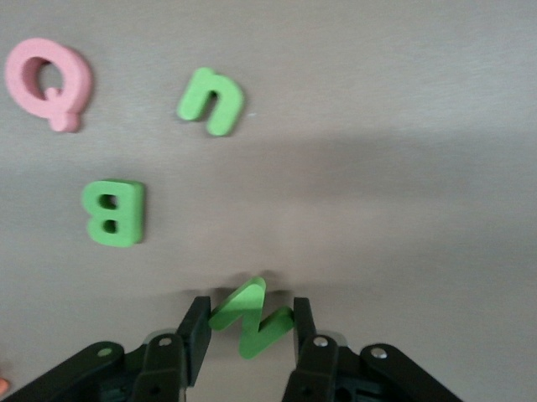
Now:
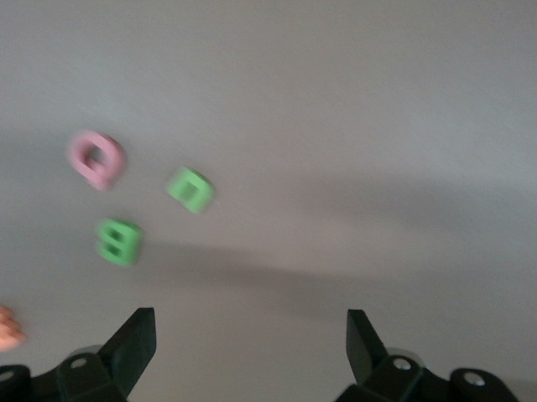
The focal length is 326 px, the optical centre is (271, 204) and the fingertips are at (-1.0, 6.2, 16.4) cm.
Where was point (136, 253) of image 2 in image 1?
[141, 221]
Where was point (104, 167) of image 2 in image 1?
[63, 92]
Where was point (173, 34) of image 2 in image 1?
out of view
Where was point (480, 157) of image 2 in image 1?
out of view
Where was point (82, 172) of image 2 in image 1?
[31, 108]
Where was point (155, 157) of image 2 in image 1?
[143, 61]
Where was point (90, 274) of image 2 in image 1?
[81, 271]
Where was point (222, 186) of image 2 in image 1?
[259, 86]
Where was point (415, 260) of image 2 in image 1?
out of view
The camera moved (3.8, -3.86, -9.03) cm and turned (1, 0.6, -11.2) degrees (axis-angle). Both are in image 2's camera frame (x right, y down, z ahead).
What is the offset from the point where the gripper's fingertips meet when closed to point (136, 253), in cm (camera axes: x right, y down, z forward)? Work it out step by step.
Match in image 1: (141, 221)
Lens distortion: small
Without the rotation = (141, 221) rotated by (-1, -0.6, 11.2) degrees = (136, 201)
Shift in y = 201 - 253 = -52 px
Pixels from centre = 201 - 204 = -3 px
Depth = (focal length * move down - pixels from centre * move ahead) / shift = (326 * (-3.86) - (-3) * (-9.03)) / (-52) = (-1258.36 - 27.09) / (-52) = -1285.45 / (-52) = 24.7 cm
Right of the camera = (x - centre x) * depth / focal length = (136 - 271) * 24.7 / 326 = -10.2 cm
Down from the camera = (y - centre y) * depth / focal length = (253 - 204) * 24.7 / 326 = 3.7 cm
Offset = (right, down, depth) - fingertips = (-10.2, 3.7, 24.7) - (-1.0, 6.2, 16.4) = (-9.2, -2.5, 8.3) cm
Between the fingers? no
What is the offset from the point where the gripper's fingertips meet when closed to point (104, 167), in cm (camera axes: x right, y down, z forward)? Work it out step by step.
Match in image 1: (63, 92)
Lens distortion: small
Without the rotation = (63, 92) rotated by (-1, -0.6, 11.2) degrees = (85, 59)
Shift in y = 59 - 167 = -108 px
Pixels from centre = 59 - 204 = -145 px
Depth = (focal length * move down - pixels from centre * move ahead) / shift = (326 * (-3.86) - (-145) * (-9.03)) / (-108) = (-1258.36 - 1309.35) / (-108) = -2567.71 / (-108) = 23.8 cm
Right of the camera = (x - centre x) * depth / focal length = (104 - 271) * 23.8 / 326 = -12.2 cm
Down from the camera = (y - centre y) * depth / focal length = (167 - 204) * 23.8 / 326 = -2.7 cm
Offset = (right, down, depth) - fingertips = (-12.2, -2.7, 23.8) - (-1.0, 6.2, 16.4) = (-11.2, -8.9, 7.4) cm
Between the fingers? no
